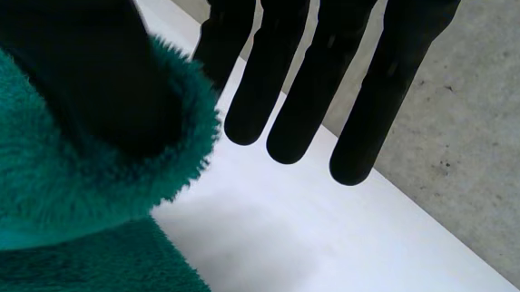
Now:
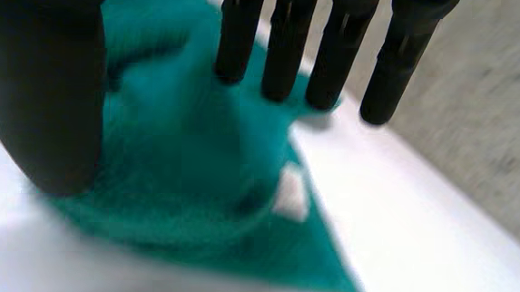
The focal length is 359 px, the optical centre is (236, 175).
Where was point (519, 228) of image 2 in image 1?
[456, 225]
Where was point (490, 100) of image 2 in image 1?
[426, 109]
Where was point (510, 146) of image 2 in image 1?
[445, 151]
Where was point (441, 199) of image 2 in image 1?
[389, 209]
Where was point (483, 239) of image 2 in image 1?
[427, 246]
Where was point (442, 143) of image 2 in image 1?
[387, 150]
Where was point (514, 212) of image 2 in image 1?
[451, 211]
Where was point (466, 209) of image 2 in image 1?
[412, 214]
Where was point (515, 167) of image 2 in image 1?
[450, 170]
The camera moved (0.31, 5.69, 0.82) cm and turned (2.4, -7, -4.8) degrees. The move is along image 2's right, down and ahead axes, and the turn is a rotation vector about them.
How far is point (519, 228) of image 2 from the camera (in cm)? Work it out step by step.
In image 1: (456, 225)
Lens distortion: small
Corrected for the turn = (456, 225) rotated by (-2.4, 7, 4.8) degrees = (517, 268)
Parallax in y = 268 - 228 = 40 px
Pixels from centre = 268 - 175 = 93 px
Depth = (focal length * move down - pixels from centre * move ahead) / parallax = (359 * 5.69 - 93 * 0.82) / 40 = (2042.71 - 76.26) / 40 = 1966.45 / 40 = 49.2 cm
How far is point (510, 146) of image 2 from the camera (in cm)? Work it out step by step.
In image 1: (445, 151)
Lens distortion: small
Corrected for the turn = (445, 151) rotated by (-2.4, 7, 4.8) degrees = (509, 186)
Parallax in y = 186 - 146 = 40 px
Pixels from centre = 186 - 175 = 11 px
Depth = (focal length * move down - pixels from centre * move ahead) / parallax = (359 * 5.69 - 11 * 0.82) / 40 = (2042.71 - 9.02) / 40 = 2033.69 / 40 = 50.8 cm
